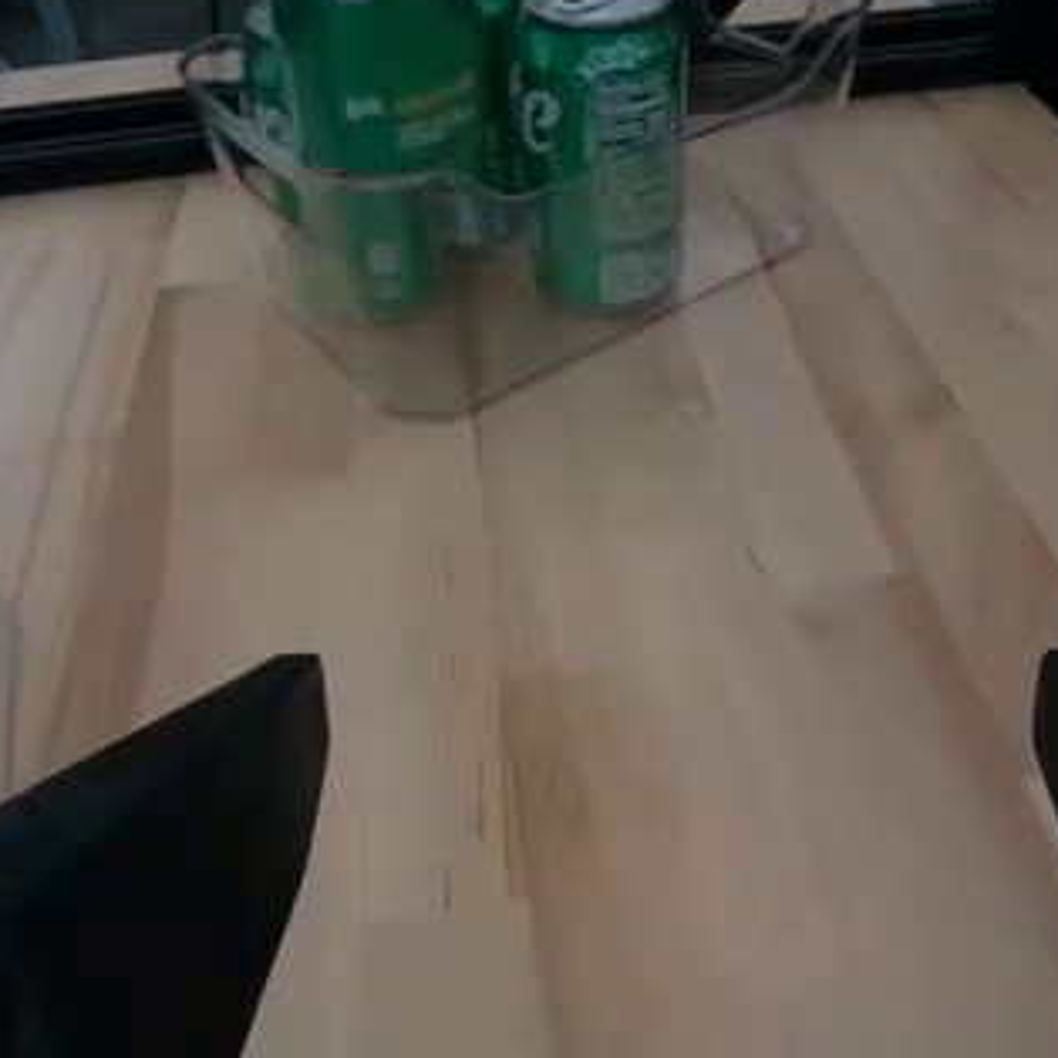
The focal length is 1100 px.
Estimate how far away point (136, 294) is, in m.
0.506
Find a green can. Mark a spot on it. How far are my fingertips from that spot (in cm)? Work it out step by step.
Where the fingertips would meet: at (671, 706), depth ≈ 11.0 cm
Green can: at (604, 52), depth ≈ 37.8 cm
Ahead = object depth - fingertip depth = 37.8 - 11.0 = 26.8 cm
Right of the fingertips ≈ 0.2 cm
Down from the fingertips ≈ -18.0 cm
Straight-line distance = sqrt(ahead^2 + right^2 + down^2) = sqrt(26.8^2 + 0.2^2 + (-18.0)^2) = 32.3 cm
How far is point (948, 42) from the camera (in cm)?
62.4
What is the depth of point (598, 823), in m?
0.296
